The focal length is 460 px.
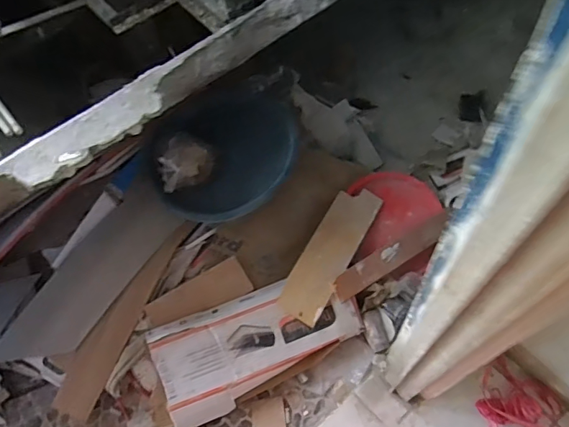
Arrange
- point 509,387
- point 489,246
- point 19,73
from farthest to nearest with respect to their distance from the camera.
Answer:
1. point 19,73
2. point 509,387
3. point 489,246

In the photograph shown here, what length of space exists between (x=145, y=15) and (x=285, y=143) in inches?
58.08

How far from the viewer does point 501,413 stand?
994mm

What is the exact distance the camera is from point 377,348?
1.136m

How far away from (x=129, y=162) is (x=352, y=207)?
1.946ft

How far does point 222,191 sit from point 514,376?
858mm

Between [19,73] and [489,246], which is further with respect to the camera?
[19,73]

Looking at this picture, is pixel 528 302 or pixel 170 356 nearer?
pixel 528 302

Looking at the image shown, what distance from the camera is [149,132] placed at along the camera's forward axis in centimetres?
123.5

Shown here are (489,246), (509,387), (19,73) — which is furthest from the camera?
(19,73)

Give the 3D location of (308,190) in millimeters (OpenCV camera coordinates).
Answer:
(69, -58, 1226)

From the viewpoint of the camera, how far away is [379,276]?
1.135 m

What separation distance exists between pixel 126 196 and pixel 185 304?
1.020ft

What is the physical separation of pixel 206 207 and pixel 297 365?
0.454 meters

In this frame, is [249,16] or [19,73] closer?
[249,16]

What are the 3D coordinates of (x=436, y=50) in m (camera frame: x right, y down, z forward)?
(0.506, -0.534, 1.517)

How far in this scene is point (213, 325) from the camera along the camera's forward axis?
3.540 feet

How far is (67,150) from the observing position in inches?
37.99

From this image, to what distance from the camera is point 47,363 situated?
1141 mm

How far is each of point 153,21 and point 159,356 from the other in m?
1.900

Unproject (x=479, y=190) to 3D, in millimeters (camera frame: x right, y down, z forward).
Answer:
(177, -20, 401)

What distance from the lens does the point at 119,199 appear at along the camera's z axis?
1223 mm

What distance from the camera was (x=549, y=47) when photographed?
0.269 m
